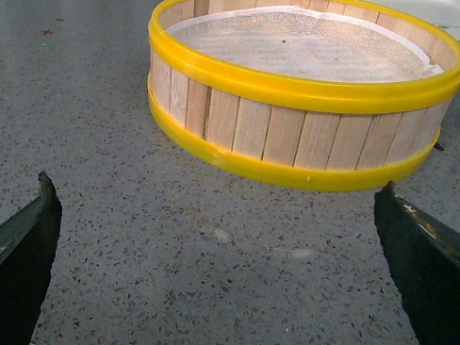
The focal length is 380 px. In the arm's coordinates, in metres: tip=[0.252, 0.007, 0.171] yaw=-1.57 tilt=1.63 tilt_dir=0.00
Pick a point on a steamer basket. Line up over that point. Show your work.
Steamer basket: pixel (282, 130)
Where the gripper would land: below the image
Offset right in the image ≈ 0.047 m
Offset up in the image ≈ 0.097 m
Image right, in the arm's axes = (cos(yaw), sin(yaw)) = (cos(-1.57), sin(-1.57)) = (0.001, -1.000)
Image up, in the arm's axes = (-sin(yaw), cos(yaw)) = (1.000, 0.001)
Move = offset right × image right + offset up × image up = 0.047 × (0.001, -1.000) + 0.097 × (1.000, 0.001) = (0.097, -0.047) m
Goal = tip + move = (0.252, 0.007) + (0.097, -0.047) = (0.349, -0.040) m
Distance to move = √(0.097² + (-0.047)²) = 0.108 m
Already lined up (within 0.02 m)? 0.108 ≥ 0.02, so no
